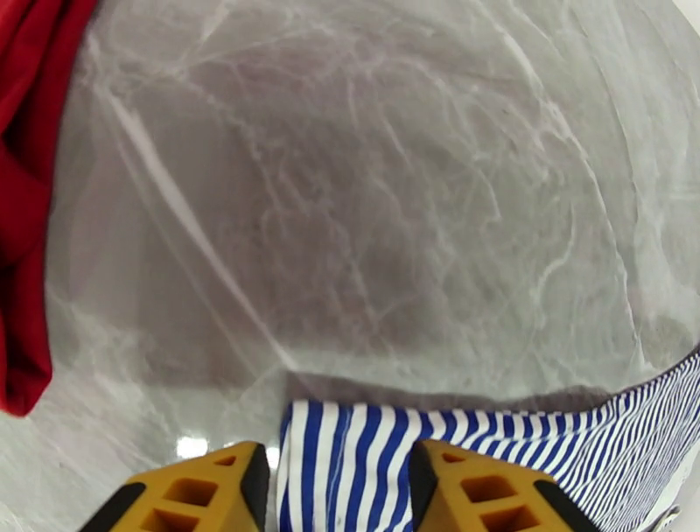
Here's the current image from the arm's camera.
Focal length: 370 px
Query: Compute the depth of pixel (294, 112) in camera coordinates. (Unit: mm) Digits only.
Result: 96
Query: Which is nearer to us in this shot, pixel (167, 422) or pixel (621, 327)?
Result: pixel (167, 422)
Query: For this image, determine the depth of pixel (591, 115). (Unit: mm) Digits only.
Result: 112
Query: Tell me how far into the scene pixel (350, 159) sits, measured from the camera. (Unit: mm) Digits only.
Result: 101
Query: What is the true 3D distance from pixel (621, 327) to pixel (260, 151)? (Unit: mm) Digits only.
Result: 173
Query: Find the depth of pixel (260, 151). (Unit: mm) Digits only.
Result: 97
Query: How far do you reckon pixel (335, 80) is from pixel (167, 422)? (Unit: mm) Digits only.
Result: 121
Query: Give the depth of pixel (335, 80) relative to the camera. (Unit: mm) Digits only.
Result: 96
